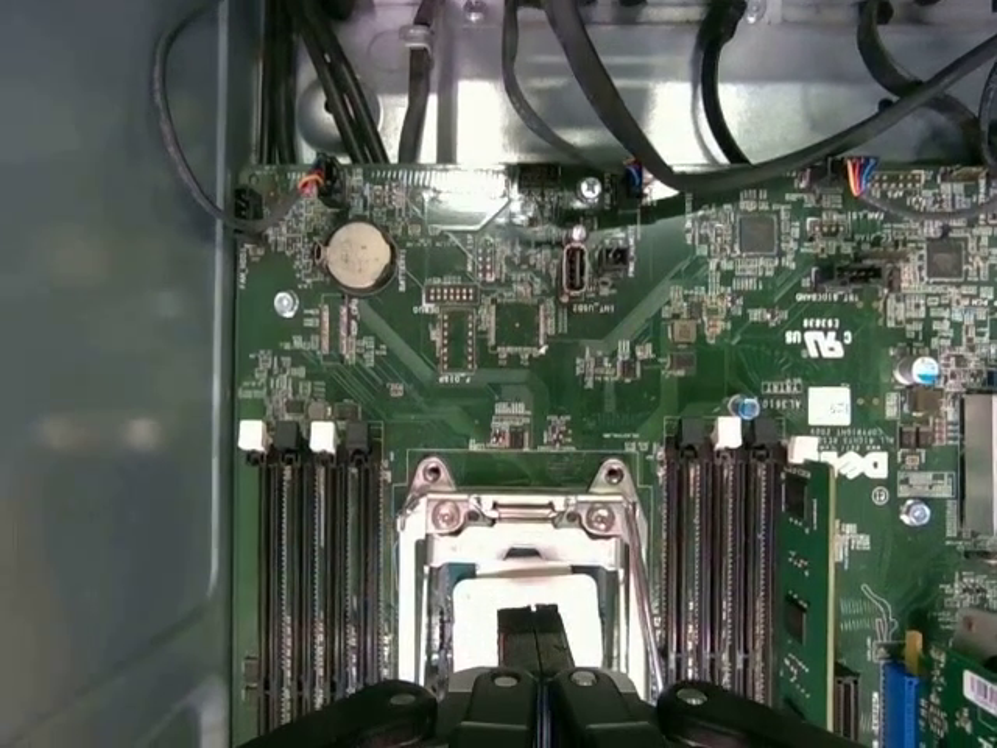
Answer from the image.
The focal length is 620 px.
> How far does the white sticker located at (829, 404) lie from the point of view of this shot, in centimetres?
18.9cm.
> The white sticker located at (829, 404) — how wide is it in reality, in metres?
0.014m.
